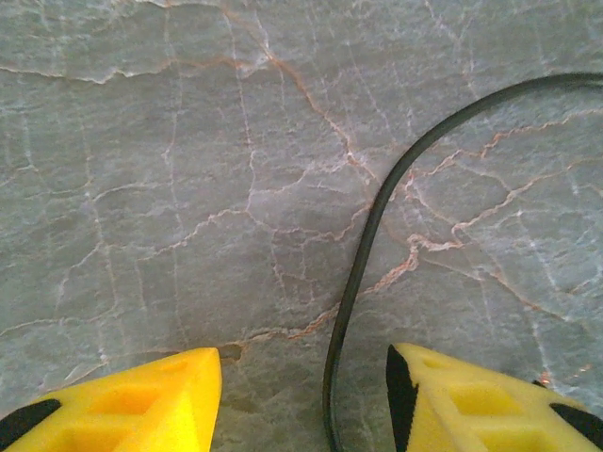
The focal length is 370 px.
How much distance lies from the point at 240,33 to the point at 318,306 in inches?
3.09

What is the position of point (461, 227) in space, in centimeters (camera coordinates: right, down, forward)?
(4.4, 0.0, 9.9)

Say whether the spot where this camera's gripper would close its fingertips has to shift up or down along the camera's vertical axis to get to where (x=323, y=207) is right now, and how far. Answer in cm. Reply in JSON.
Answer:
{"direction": "up", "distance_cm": 4.0}

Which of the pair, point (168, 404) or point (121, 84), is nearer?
point (168, 404)

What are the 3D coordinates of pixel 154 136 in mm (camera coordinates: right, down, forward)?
(-39, -25, 102)

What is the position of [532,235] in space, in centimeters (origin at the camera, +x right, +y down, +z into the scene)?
(6.3, 0.2, 9.9)

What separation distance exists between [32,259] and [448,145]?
11.8 centimetres

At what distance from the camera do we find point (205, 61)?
0.337ft

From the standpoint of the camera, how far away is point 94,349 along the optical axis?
99 mm

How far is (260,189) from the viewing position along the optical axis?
10.1 cm

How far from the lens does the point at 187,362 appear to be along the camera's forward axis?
81 millimetres

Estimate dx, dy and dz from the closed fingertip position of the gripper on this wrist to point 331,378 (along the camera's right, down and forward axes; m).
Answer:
(0.008, 0.005, 0.002)

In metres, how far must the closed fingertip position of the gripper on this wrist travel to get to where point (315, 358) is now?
0.005

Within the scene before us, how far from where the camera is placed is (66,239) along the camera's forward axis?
0.331 ft

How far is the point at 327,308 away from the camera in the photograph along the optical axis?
0.323 ft

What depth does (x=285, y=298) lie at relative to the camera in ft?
0.324

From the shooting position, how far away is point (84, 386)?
0.231 ft

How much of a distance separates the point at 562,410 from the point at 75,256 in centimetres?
11.4

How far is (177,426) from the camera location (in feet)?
0.218

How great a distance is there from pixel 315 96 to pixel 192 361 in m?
0.074

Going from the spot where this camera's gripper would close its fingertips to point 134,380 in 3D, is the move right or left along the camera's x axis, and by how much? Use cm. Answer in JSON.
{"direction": "left", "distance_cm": 3.3}

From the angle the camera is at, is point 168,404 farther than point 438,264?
No

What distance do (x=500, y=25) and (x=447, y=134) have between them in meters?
0.034

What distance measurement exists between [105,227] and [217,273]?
1.32 inches
